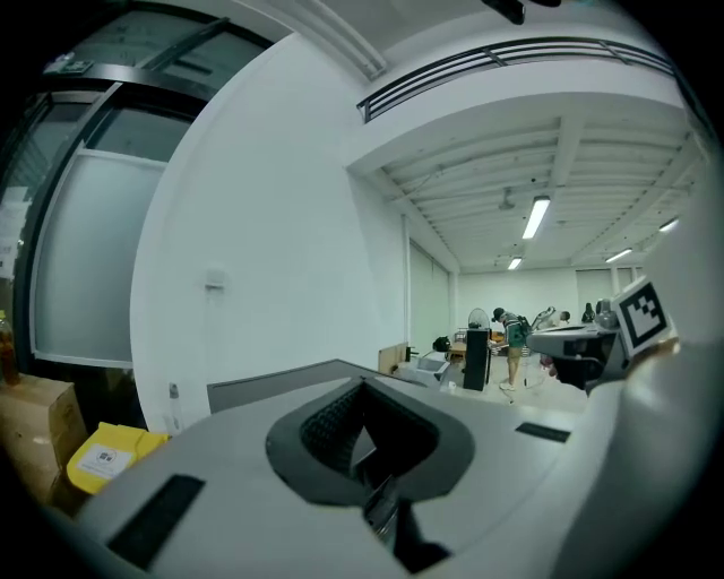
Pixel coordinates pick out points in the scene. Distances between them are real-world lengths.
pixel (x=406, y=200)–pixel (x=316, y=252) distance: 1.780 m
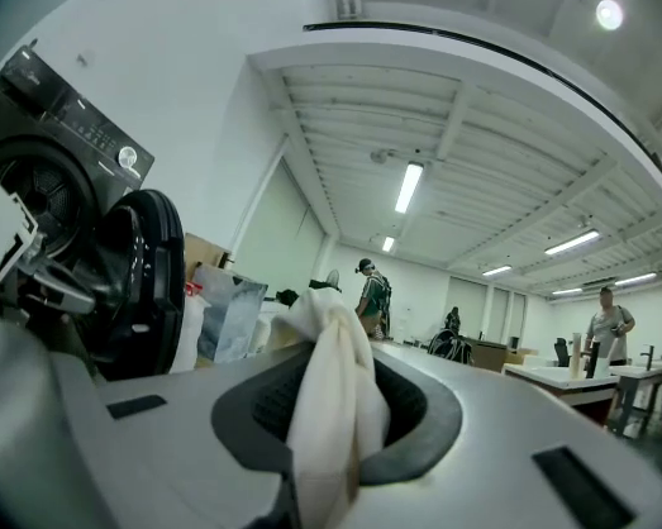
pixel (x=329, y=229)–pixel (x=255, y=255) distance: 2.963 m
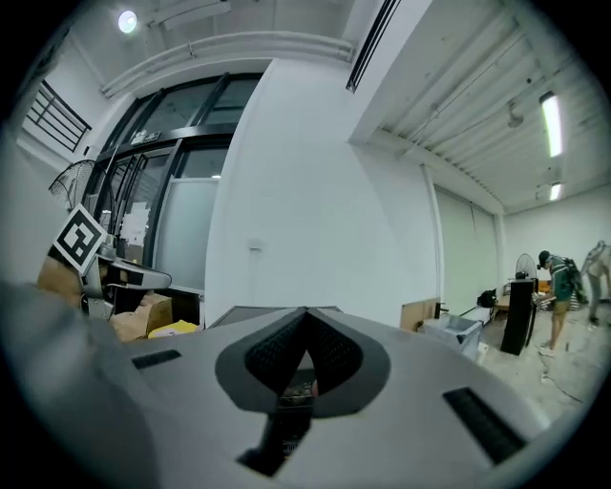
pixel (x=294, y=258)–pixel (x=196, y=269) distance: 1.067 m
